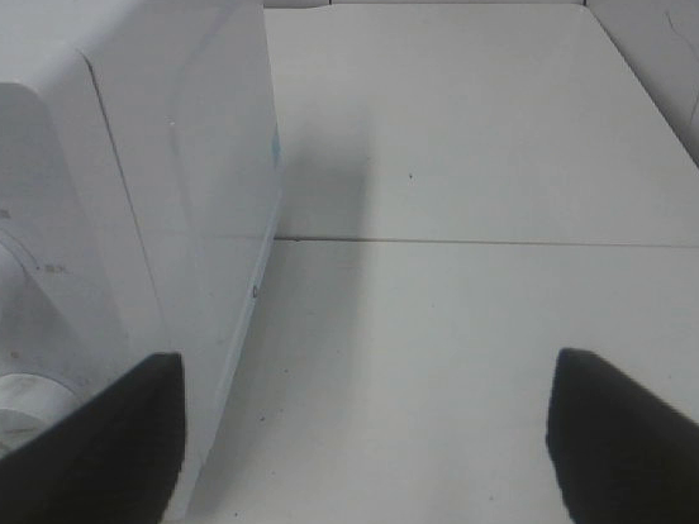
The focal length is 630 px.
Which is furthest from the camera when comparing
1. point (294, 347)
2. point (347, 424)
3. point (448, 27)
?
point (448, 27)

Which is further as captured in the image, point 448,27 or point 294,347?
point 448,27

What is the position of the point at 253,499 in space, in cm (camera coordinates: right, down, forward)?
(-5.2, 13.0, 35.7)

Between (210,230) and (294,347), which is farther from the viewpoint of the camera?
(294,347)

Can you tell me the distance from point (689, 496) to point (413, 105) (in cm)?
67.3

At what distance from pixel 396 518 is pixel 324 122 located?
45.3 cm

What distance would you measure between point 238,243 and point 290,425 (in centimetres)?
11.7

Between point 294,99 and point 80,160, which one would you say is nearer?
point 80,160

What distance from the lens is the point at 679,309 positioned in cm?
46.4

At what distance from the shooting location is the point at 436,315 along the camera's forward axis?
1.516ft

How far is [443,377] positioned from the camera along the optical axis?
16.48 inches

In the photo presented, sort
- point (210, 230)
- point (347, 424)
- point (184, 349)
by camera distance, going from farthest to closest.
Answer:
point (347, 424) → point (210, 230) → point (184, 349)

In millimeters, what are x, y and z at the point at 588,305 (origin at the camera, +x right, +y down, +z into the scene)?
(177, 32, 469)

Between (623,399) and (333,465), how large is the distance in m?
0.295

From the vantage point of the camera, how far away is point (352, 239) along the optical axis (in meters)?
0.534

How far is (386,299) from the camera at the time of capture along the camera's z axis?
477 millimetres

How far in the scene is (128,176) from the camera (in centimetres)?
24.0

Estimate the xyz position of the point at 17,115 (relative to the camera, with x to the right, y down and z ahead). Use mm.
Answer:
(-98, -43, 189)

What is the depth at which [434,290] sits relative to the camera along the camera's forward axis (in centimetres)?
48.3

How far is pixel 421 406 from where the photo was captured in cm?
40.1

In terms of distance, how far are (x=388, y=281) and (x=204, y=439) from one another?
19.6 centimetres

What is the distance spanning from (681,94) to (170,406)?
2.282 feet

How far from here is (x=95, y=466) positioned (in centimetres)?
8.5
